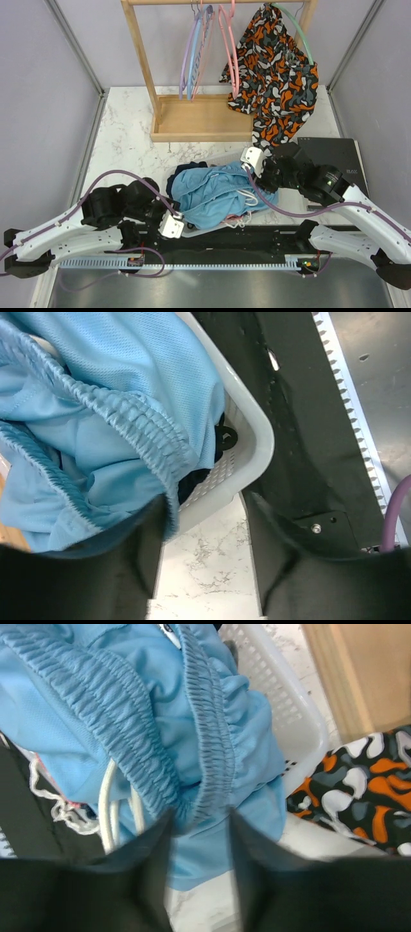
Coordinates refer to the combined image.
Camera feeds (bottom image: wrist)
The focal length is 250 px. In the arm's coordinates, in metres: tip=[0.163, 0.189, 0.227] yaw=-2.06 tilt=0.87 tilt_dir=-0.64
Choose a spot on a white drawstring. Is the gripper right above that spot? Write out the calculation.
White drawstring: pixel (104, 799)
Where the gripper would land: (199, 812)
Error right in the picture: about -0.056 m
Error up in the picture: about 0.009 m
Picture right, in the arm's axes = (cos(yaw), sin(yaw)) = (cos(-2.06), sin(-2.06)) = (-0.470, -0.883)
Picture up, in the arm's axes = (-sin(yaw), cos(yaw)) = (0.883, -0.470)
Move = error right * picture right + error up * picture up = -0.056 * (-0.470, -0.883) + 0.009 * (0.883, -0.470) = (0.034, 0.045) m
New position = tip + move = (0.163, 0.189) + (0.034, 0.045) = (0.197, 0.234) m
Length of the move = sqrt(0.034^2 + 0.045^2) = 0.056 m
Lined up (within 0.02 m)? 0.056 >= 0.02, so no
